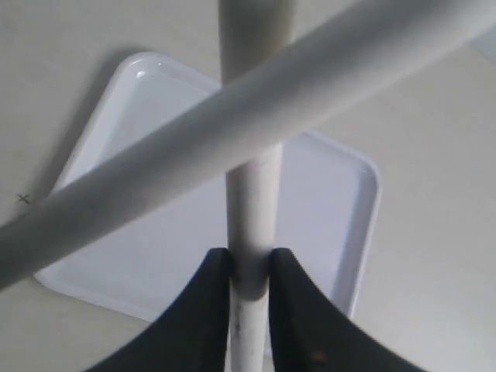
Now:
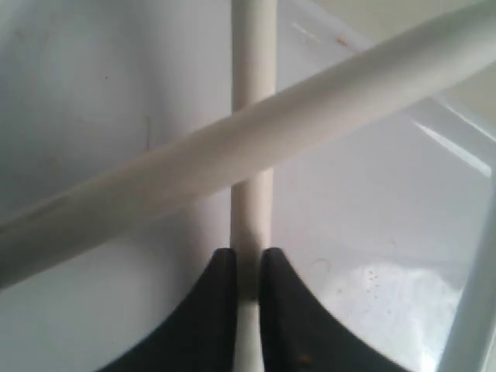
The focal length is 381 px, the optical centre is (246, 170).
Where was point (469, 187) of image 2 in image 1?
[342, 182]
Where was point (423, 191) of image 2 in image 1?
[316, 184]
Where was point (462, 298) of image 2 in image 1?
[346, 241]
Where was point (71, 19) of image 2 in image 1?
[141, 118]
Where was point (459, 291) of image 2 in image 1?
[344, 237]
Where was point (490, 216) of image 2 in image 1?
[357, 196]
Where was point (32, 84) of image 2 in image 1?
[127, 145]
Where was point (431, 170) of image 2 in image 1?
[319, 173]
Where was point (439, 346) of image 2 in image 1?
[336, 267]
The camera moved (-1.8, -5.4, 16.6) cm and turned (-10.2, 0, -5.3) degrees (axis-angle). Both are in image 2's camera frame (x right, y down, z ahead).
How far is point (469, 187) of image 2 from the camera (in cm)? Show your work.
In image 1: (342, 182)
Lens distortion: small
Without the rotation = (342, 182) rotated by (10.2, 0, 5.3) degrees = (344, 123)
Disparity in x = 344 - 469 = -125 px
Pixels from centre = 344 - 246 = 98 px
Depth = (focal length * move right - pixels from centre * move ahead) / disparity = (381 * (-1.8) - 98 * 16.6) / (-125) = (-685.8 - 1626.8) / (-125) = -2312.6 / (-125) = 18.5 cm
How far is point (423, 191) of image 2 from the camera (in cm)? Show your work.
In image 1: (316, 184)
Lens distortion: small
Without the rotation = (316, 184) rotated by (10.2, 0, 5.3) degrees = (318, 122)
Disparity in x = 318 - 423 = -105 px
Pixels from centre = 318 - 246 = 72 px
Depth = (focal length * move right - pixels from centre * move ahead) / disparity = (381 * (-1.8) - 72 * 16.6) / (-105) = (-685.8 - 1195.2) / (-105) = -1881 / (-105) = 17.9 cm
